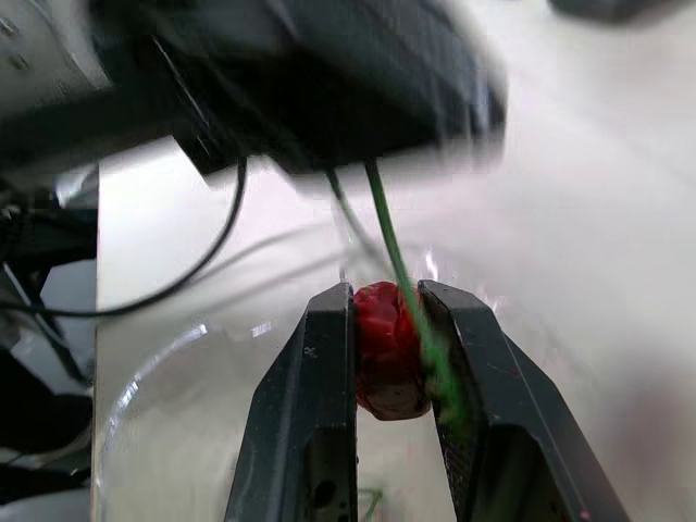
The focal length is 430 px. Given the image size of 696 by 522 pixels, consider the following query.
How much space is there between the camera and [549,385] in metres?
0.06

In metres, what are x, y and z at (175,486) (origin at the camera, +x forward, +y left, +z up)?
(0.209, 0.085, -0.111)

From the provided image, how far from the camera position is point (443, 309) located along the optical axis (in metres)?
0.08

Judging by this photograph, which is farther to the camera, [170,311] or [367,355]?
[170,311]

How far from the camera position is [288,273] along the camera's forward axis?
27.9cm

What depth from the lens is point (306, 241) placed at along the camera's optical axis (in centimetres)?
29.2

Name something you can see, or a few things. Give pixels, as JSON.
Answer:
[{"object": "green stem", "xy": [390, 246]}]

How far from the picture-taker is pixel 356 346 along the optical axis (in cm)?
8.2

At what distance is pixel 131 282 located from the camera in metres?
0.30

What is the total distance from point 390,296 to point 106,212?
1.157 feet

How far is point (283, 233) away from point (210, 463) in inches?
5.99

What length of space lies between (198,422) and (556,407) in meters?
0.21

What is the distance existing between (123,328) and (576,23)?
0.48 meters

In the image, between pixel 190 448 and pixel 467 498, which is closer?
pixel 467 498

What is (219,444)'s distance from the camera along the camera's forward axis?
0.22 meters

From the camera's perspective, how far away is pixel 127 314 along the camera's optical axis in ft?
0.93

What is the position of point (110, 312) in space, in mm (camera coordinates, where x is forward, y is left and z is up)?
(286, 160, -35)
